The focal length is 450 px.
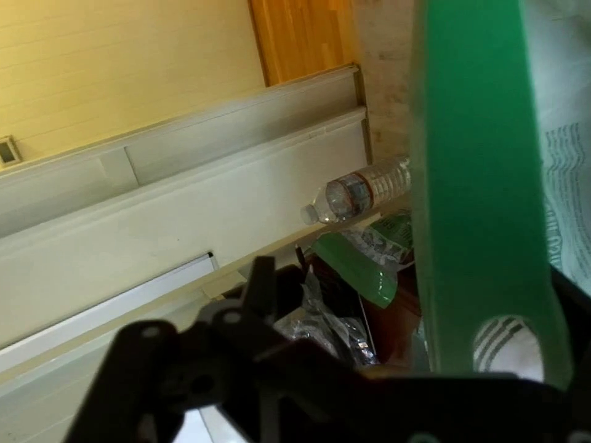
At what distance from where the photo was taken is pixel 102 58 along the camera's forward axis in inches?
100.92

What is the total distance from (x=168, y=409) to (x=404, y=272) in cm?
50.3

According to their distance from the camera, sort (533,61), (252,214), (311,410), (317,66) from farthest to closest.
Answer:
(317,66), (252,214), (533,61), (311,410)

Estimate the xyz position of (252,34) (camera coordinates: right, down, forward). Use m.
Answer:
(-0.278, -1.224, 2.966)

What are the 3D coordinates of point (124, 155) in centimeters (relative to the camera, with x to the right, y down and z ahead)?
(-64.9, -25.0, 174.3)

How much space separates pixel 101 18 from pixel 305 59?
1130 millimetres

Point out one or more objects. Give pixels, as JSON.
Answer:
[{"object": "lid", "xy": [481, 184]}]

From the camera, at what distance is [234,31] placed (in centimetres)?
289.7

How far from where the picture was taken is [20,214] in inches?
63.20

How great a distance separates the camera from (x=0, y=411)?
836 millimetres

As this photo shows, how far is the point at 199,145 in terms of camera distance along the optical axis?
6.244 ft

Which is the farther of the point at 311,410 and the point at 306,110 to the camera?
the point at 306,110

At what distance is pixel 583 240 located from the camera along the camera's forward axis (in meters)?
0.304

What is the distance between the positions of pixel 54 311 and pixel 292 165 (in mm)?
1158

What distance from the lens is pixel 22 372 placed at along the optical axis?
87.5cm

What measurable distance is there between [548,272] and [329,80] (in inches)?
85.95

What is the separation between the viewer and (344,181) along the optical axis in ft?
2.140
